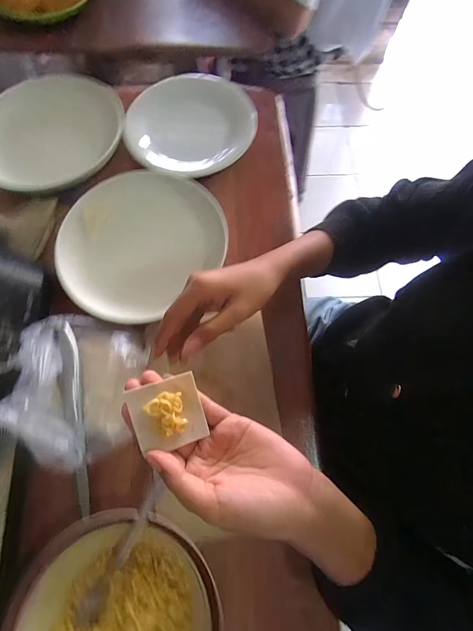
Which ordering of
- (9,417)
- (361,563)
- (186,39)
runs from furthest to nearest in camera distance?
(186,39) > (9,417) > (361,563)

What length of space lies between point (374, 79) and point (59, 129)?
6.351ft

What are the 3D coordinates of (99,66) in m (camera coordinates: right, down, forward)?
(-0.291, -0.529, 0.677)

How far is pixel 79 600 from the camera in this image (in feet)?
0.96

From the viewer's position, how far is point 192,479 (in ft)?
0.68

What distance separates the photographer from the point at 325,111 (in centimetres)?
193.9

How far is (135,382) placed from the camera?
0.752 feet

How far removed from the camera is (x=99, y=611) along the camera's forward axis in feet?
0.95

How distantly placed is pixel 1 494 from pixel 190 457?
228 mm

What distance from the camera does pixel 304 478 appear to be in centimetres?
21.4

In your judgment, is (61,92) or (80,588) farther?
(61,92)

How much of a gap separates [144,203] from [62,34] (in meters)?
0.48

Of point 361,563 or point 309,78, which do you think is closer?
point 361,563

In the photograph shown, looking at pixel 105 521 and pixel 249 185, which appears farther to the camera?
pixel 249 185

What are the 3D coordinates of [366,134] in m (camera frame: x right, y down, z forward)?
(0.659, -0.920, 1.618)

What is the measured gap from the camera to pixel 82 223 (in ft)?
1.37

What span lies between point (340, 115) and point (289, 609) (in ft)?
7.72

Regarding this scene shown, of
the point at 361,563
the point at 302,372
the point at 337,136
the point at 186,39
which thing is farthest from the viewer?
the point at 337,136

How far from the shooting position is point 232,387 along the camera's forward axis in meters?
0.37

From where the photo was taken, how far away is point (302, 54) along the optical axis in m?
0.86

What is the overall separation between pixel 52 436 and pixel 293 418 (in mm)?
298

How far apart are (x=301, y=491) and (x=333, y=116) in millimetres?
2317

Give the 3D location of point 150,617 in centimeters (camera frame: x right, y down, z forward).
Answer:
(-7.6, 26.5, 28.0)
